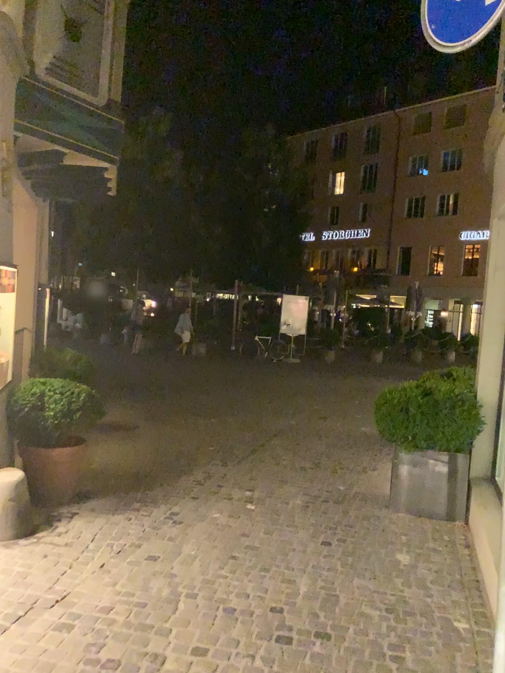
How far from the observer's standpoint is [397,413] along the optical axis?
4918 mm

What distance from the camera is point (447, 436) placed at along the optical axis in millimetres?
4555

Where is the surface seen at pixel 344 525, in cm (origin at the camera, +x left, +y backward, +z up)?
(-72, -436, -153)

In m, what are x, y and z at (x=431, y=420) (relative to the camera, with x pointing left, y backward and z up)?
(-1.49, -4.66, -0.76)

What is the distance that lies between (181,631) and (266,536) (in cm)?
134

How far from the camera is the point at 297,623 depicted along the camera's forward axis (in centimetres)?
293

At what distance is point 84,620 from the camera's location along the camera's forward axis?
2.85 metres

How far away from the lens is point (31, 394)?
441 cm

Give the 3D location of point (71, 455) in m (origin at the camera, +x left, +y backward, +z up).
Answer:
(1.46, -4.54, -1.02)

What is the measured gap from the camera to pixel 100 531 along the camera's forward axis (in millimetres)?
4027

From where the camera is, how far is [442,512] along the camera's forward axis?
4711 mm

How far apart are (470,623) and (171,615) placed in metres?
1.61

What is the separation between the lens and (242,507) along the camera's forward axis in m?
4.63

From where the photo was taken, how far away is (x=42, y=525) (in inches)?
161

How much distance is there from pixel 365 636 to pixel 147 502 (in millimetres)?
2314
